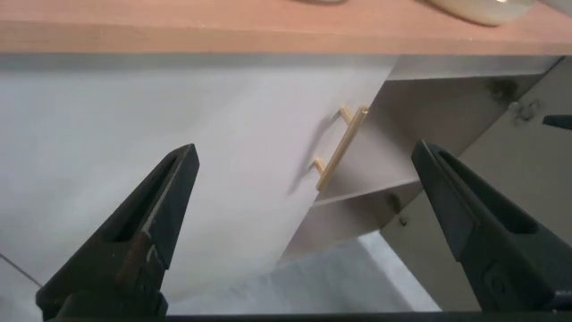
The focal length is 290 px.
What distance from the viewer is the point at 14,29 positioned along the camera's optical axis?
13.9 cm

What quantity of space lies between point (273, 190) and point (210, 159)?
0.128 m

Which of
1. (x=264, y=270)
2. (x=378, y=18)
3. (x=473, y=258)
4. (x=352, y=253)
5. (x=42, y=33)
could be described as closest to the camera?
(x=473, y=258)

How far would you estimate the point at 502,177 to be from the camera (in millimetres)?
566

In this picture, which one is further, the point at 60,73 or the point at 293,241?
the point at 293,241

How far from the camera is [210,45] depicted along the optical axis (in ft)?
0.599

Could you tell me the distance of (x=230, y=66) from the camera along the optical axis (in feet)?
0.669

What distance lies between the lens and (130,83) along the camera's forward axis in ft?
0.609

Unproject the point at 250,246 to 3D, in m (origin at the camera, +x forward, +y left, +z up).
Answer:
(0.538, 0.062, -0.152)

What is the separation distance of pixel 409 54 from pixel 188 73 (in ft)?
0.639

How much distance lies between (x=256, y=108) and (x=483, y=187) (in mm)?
187

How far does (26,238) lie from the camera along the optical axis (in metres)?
0.269

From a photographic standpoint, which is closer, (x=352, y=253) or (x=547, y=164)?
(x=547, y=164)

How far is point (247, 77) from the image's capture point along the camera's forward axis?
218mm

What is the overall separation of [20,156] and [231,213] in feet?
0.782

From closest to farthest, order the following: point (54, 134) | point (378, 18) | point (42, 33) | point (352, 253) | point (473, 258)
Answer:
point (473, 258) < point (42, 33) < point (54, 134) < point (378, 18) < point (352, 253)

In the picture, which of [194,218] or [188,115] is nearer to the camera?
[188,115]

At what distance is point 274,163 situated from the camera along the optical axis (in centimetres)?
33.7

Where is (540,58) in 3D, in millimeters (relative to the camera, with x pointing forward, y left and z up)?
(414, -373, 153)

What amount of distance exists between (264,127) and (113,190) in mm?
150

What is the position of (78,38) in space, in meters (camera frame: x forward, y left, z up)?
(0.151, 0.108, 0.066)

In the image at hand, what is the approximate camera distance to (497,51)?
310mm

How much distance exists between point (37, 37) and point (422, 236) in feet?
2.737
